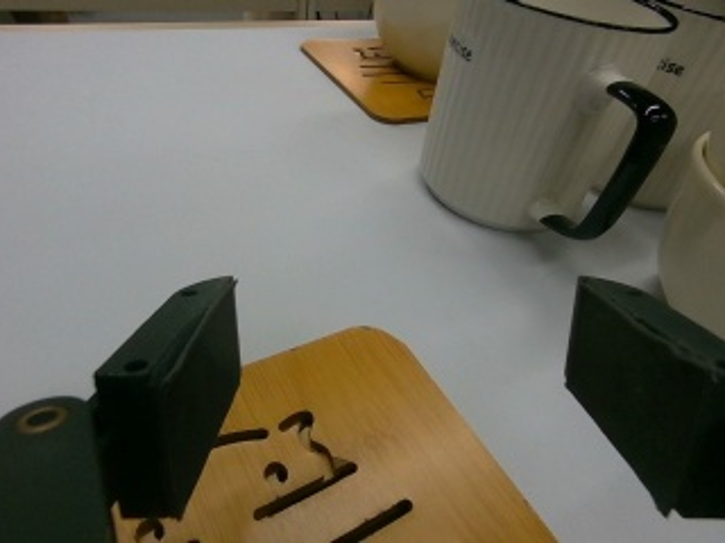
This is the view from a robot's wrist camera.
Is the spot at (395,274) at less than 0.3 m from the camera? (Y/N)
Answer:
Y
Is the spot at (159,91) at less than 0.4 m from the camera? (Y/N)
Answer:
Y
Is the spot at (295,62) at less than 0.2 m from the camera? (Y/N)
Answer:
N
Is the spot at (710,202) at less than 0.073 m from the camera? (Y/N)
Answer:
N
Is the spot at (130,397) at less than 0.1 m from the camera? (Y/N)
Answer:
Y
